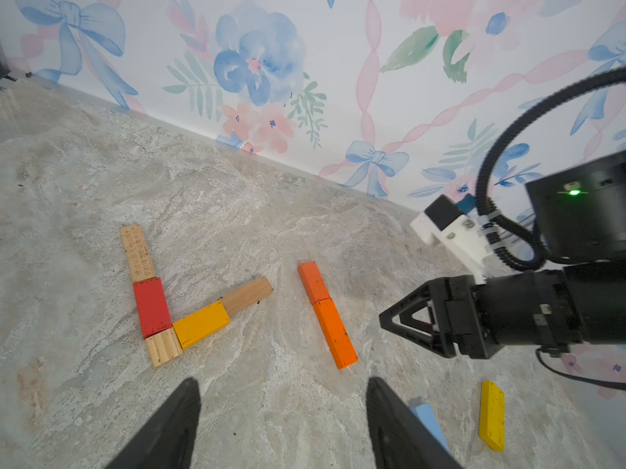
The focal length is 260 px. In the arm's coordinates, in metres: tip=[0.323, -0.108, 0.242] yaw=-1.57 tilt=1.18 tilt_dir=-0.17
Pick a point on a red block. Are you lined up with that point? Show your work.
Red block: at (155, 321)
Going straight down, the gripper lands at: (196, 435)
Offset right in the picture ≈ -0.065 m
Offset up in the picture ≈ 0.094 m
Picture right, in the arm's axes = (cos(yaw), sin(yaw)) = (cos(-1.57), sin(-1.57)) = (0.001, -1.000)
Picture up, in the arm's axes = (-sin(yaw), cos(yaw)) = (1.000, 0.001)
Move = offset right * picture right + offset up * picture up = -0.065 * (0.001, -1.000) + 0.094 * (1.000, 0.001) = (0.094, 0.065) m
Goal = tip + move = (0.323, -0.108) + (0.094, 0.065) = (0.417, -0.043) m
Length of the move = sqrt(0.094^2 + 0.065^2) = 0.114 m
Lined up (within 0.02 m)? 0.114 >= 0.02, so no
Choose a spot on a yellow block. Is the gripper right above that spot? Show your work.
Yellow block: at (202, 323)
Going straight down, the gripper lands at: (196, 435)
Offset right in the picture ≈ -0.015 m (measured parallel to the ground, though from here the point appears right of the landing spot)
Offset up in the picture ≈ 0.099 m
Picture right, in the arm's axes = (cos(yaw), sin(yaw)) = (cos(-1.57), sin(-1.57)) = (0.001, -1.000)
Picture up, in the arm's axes = (-sin(yaw), cos(yaw)) = (1.000, 0.001)
Move = offset right * picture right + offset up * picture up = -0.015 * (0.001, -1.000) + 0.099 * (1.000, 0.001) = (0.099, 0.015) m
Goal = tip + move = (0.323, -0.108) + (0.099, 0.015) = (0.422, -0.093) m
Length of the move = sqrt(0.099^2 + 0.015^2) = 0.100 m
Lined up (within 0.02 m)? 0.100 >= 0.02, so no
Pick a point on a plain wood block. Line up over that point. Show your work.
Plain wood block: at (247, 295)
Going straight down, the gripper lands at: (196, 435)
Offset right in the picture ≈ 0.035 m
Offset up in the picture ≈ 0.143 m
Picture right, in the arm's axes = (cos(yaw), sin(yaw)) = (cos(-1.57), sin(-1.57)) = (0.001, -1.000)
Picture up, in the arm's axes = (-sin(yaw), cos(yaw)) = (1.000, 0.001)
Move = offset right * picture right + offset up * picture up = 0.035 * (0.001, -1.000) + 0.143 * (1.000, 0.001) = (0.143, -0.035) m
Goal = tip + move = (0.323, -0.108) + (0.143, -0.035) = (0.466, -0.143) m
Length of the move = sqrt(0.143^2 + (-0.035)^2) = 0.147 m
Already lined up (within 0.02 m)? 0.147 >= 0.02, so no
